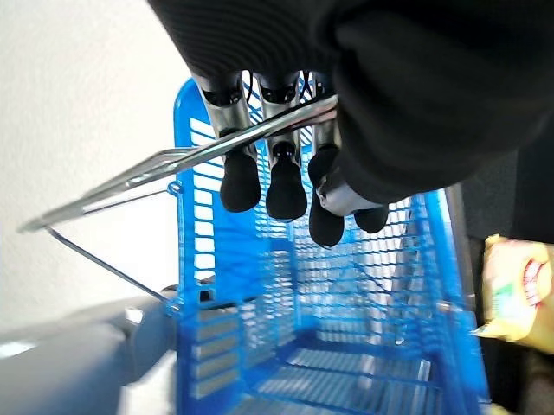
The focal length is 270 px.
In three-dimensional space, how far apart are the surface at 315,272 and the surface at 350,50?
about 41.9 cm
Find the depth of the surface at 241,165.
about 13.2 cm
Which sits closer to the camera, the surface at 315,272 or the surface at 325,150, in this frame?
the surface at 325,150
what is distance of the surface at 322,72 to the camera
about 8.1 cm
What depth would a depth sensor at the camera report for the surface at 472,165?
about 6.5 cm
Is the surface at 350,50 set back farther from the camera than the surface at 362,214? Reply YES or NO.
NO
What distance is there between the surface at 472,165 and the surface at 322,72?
about 4.8 cm
